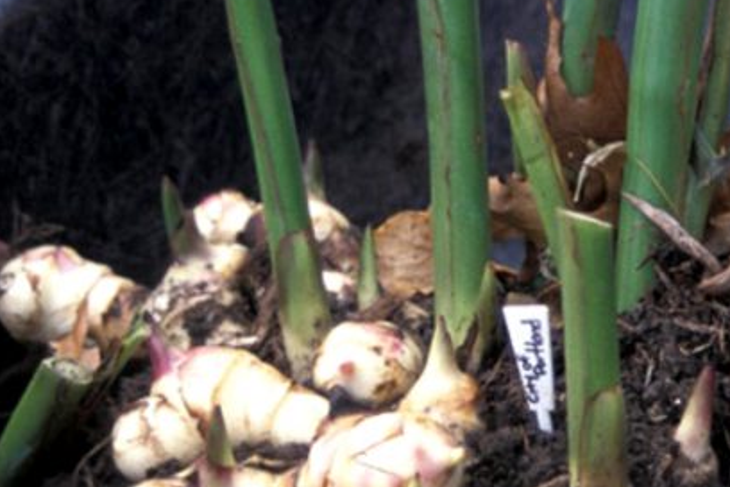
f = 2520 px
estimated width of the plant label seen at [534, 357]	1.8 cm
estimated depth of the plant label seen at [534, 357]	125.5 cm
